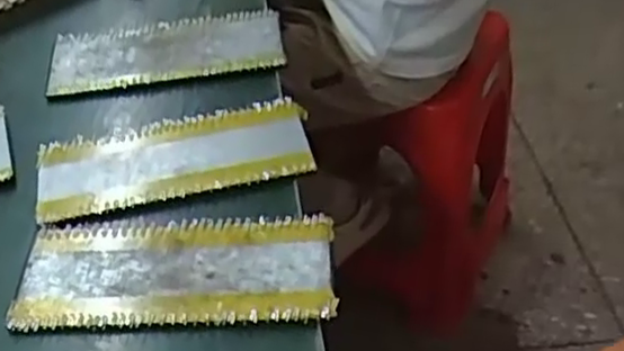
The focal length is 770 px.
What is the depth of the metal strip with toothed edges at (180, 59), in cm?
65.9
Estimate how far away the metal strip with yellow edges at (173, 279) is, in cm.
49.0
